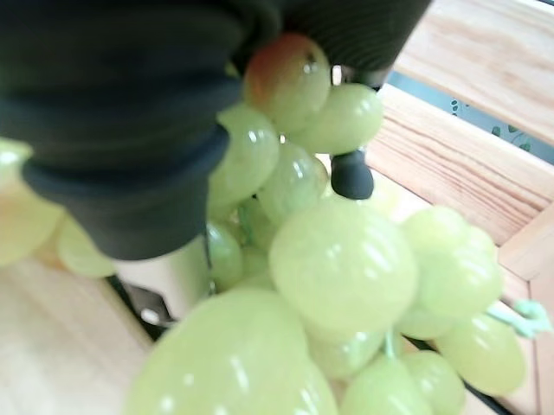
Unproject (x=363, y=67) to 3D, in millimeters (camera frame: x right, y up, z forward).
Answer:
(30, 48, 85)

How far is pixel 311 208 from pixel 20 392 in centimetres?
9.5

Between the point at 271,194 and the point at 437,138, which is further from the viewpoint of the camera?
the point at 437,138

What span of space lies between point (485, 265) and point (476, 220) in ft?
0.504

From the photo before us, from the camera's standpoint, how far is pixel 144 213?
5.3 centimetres

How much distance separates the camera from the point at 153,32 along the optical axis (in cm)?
3.9

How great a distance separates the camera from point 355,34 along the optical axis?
0.072 meters

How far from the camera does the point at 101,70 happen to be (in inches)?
1.52

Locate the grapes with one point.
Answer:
[346, 269]

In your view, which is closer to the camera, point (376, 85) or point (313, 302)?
point (313, 302)

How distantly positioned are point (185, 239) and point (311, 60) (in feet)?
0.197

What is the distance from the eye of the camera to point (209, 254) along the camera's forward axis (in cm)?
7.5

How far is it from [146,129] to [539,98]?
23.1 centimetres

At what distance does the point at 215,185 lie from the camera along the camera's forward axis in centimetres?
8.1

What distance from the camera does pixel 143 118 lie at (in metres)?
0.043

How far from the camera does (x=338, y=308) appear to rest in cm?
6.8

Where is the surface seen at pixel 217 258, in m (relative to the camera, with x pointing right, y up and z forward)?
(-0.016, -0.012, 0.090)

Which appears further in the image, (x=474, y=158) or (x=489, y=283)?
(x=474, y=158)
